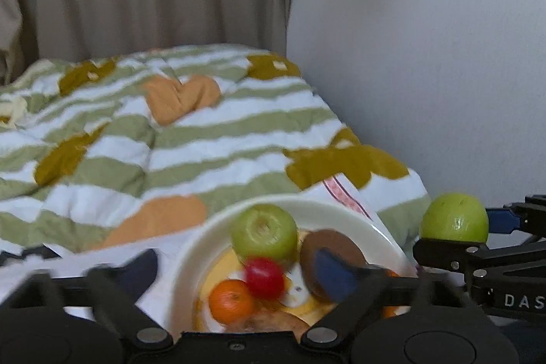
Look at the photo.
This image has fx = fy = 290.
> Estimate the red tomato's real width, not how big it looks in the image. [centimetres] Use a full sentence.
The red tomato measures 2.8cm across.
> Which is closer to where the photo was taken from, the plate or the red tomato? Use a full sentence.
Looking at the plate and the red tomato, what sits nearer the lens is the red tomato.
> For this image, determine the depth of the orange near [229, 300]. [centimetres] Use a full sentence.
Relative to the camera, the orange near [229, 300] sits at a depth of 18.9cm.
